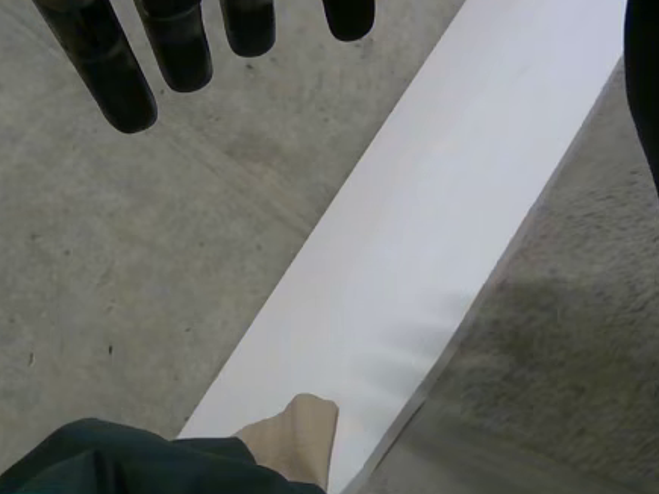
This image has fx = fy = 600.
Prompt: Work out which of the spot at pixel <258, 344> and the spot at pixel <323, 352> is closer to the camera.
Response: the spot at pixel <323, 352>

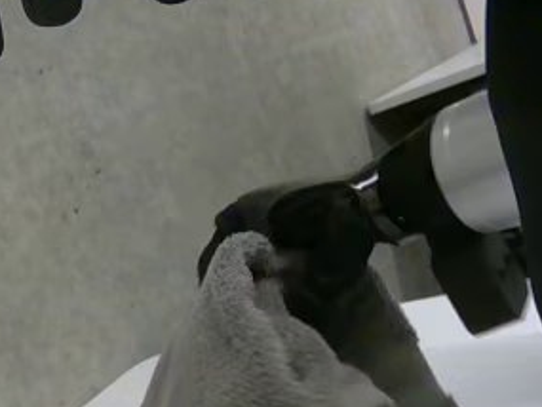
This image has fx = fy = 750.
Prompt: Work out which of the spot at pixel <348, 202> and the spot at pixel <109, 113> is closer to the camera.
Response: the spot at pixel <348, 202>

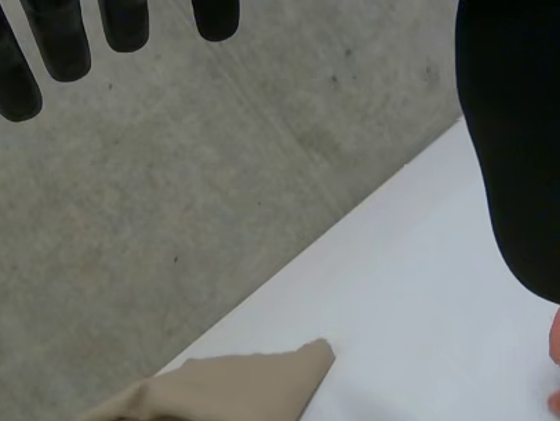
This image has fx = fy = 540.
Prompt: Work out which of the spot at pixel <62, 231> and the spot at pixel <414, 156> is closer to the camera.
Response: the spot at pixel <62, 231>

